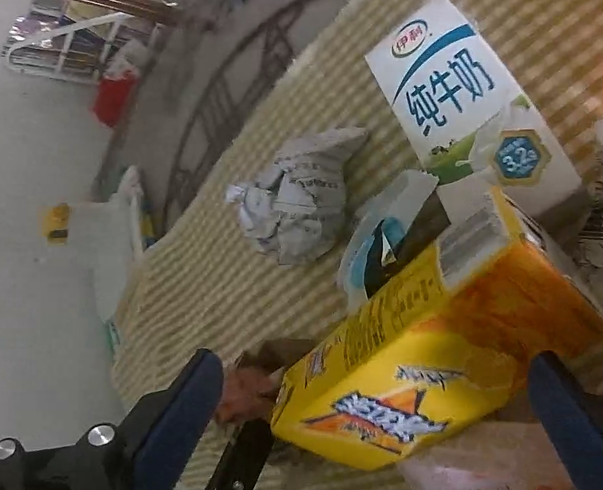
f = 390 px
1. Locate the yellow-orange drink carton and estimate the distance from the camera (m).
column 437, row 348, 0.112 m
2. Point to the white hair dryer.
I can't tell, because I don't see any white hair dryer.
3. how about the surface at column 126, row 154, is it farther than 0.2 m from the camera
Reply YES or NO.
YES
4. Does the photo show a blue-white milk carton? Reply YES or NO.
YES
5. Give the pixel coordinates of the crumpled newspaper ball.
column 292, row 201
